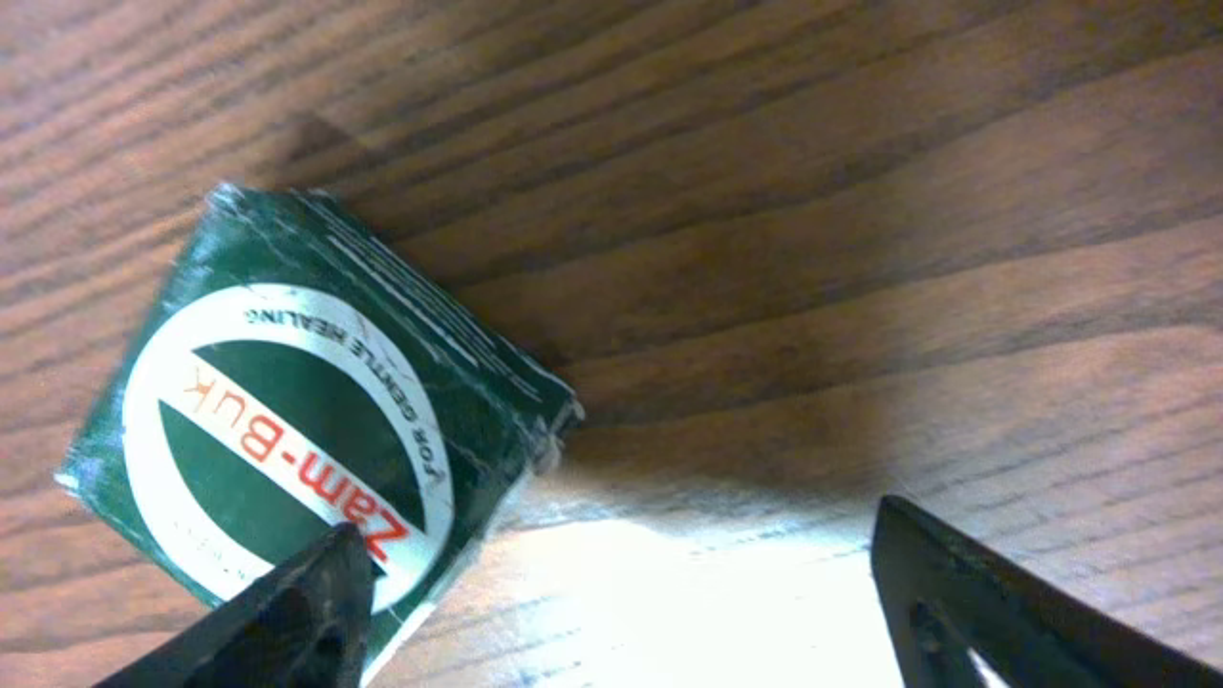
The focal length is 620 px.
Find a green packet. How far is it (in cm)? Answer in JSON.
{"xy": [316, 402], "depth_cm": 9.3}
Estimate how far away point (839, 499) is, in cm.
11.0
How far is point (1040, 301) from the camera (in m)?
0.102
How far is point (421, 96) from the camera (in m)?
0.111
